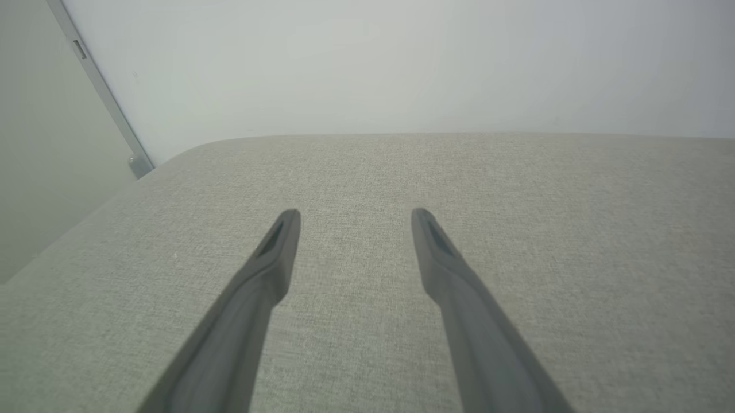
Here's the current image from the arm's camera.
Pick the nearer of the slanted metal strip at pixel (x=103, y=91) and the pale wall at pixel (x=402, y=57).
the pale wall
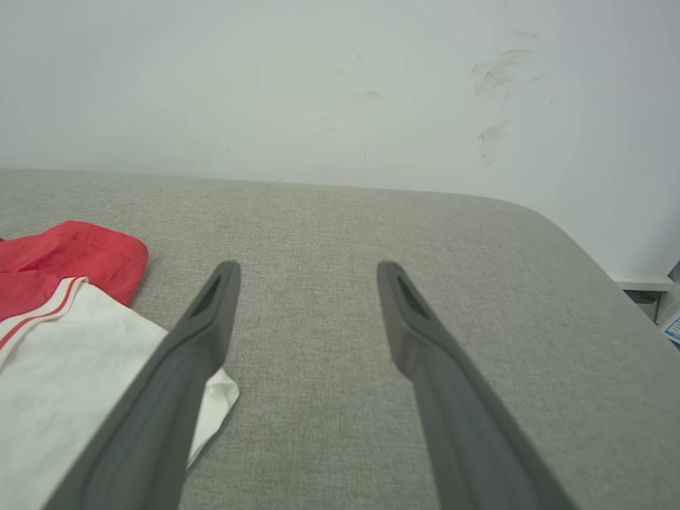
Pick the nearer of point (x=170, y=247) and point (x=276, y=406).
point (x=276, y=406)
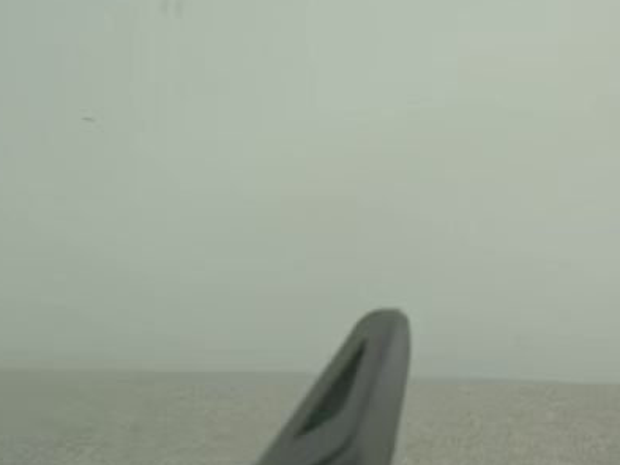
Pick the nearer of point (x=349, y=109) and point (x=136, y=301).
point (x=349, y=109)
